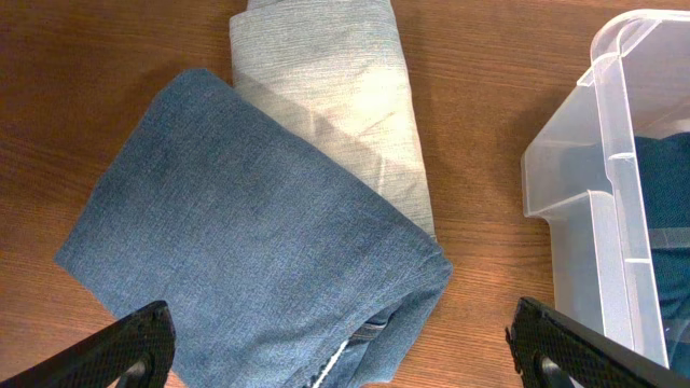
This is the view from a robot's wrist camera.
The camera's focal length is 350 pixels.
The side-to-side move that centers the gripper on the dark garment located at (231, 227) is 3 inches to the left.
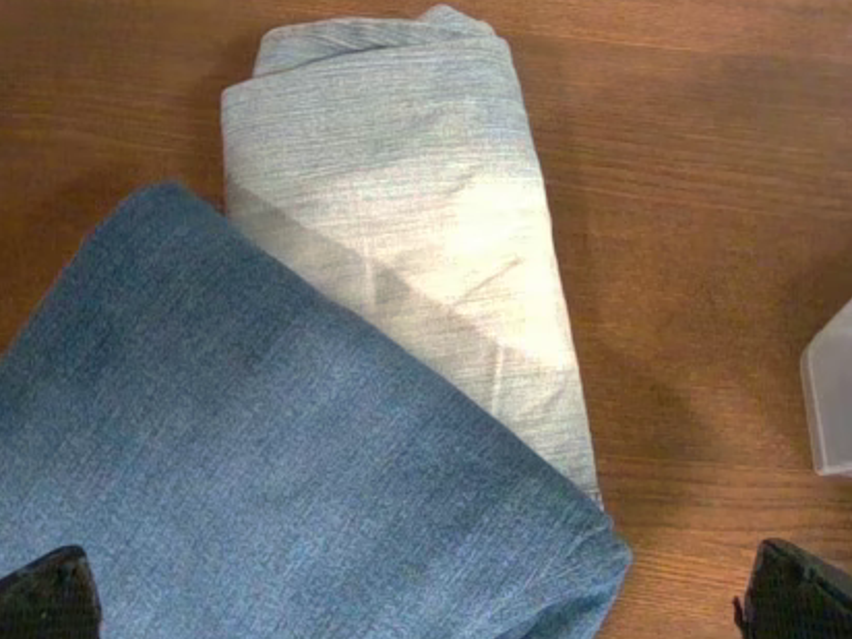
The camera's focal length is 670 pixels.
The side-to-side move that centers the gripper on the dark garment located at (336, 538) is 1 inch to the left.
